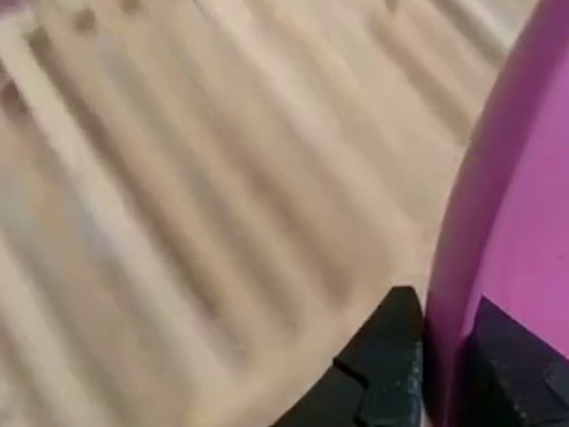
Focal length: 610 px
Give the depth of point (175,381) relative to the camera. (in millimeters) About 279 mm.
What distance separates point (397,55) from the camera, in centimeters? About 35.3 cm.
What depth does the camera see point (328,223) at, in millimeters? About 308 mm.
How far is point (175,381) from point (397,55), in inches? About 8.5 in.
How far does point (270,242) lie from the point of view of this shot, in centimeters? About 30.3 cm.
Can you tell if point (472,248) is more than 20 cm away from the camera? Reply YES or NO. NO.
